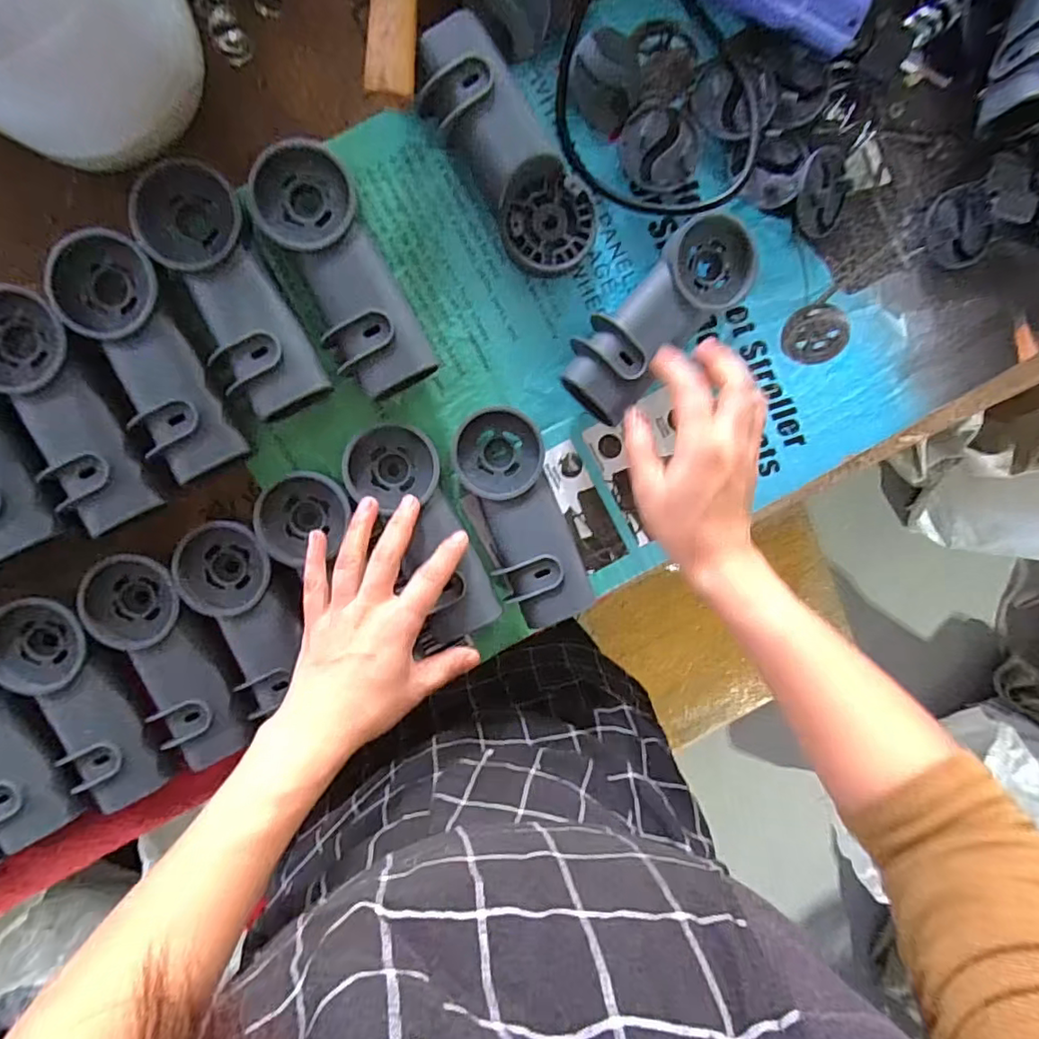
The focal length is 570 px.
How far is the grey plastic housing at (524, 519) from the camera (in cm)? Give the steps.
Edges: (482, 410), (556, 623)
Physical span ≈ 16.7 cm
Span in pixels = √((556 − 482)² + (623 − 410)²) = 225 px
Depth = focal length × physical span ÷ span in pixels = 570 × 16.7 ÷ 225 = 42.3 cm
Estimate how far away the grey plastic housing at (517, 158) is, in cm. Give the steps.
Edges: (428, 29), (574, 269)
Physical span ≈ 18.9 cm
Span in pixels = √((574 − 428)² + (269 − 29)²) = 281 px
Depth = focal length × physical span ÷ span in pixels = 570 × 18.9 ÷ 281 = 38.3 cm
